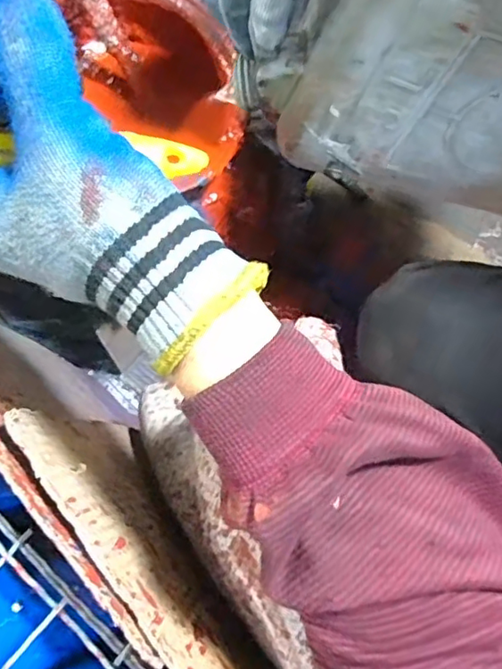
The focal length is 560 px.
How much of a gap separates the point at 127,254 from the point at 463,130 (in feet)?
0.914

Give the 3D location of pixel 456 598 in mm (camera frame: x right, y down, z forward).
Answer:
(68, 88, 203)

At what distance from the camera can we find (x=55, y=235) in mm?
191

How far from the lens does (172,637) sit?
0.249m

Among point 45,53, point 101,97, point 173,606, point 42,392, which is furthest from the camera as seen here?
point 101,97

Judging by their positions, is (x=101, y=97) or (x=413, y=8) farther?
(x=101, y=97)

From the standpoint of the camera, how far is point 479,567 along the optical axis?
20.9 centimetres

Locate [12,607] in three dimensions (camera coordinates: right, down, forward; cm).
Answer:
(-12.9, 14.4, 31.2)

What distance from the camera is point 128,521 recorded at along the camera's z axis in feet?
0.978

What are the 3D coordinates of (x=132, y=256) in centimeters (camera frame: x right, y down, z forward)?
(-4.1, -2.7, 18.9)

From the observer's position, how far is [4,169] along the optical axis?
0.653 ft

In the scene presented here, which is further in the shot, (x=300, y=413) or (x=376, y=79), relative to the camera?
(x=376, y=79)

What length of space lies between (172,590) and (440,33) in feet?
1.078

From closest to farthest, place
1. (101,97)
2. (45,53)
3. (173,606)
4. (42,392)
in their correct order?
(45,53) → (173,606) → (42,392) → (101,97)

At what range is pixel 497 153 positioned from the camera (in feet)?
1.266

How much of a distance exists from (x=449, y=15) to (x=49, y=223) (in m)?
0.250

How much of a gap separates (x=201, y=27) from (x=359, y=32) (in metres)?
0.211

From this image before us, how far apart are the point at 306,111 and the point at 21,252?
245 mm

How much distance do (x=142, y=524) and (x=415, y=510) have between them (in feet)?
0.520

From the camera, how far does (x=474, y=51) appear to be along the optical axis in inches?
12.42

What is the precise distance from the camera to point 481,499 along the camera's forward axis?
24.3cm

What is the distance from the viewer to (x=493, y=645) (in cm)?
20.2

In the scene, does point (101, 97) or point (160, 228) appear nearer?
point (160, 228)
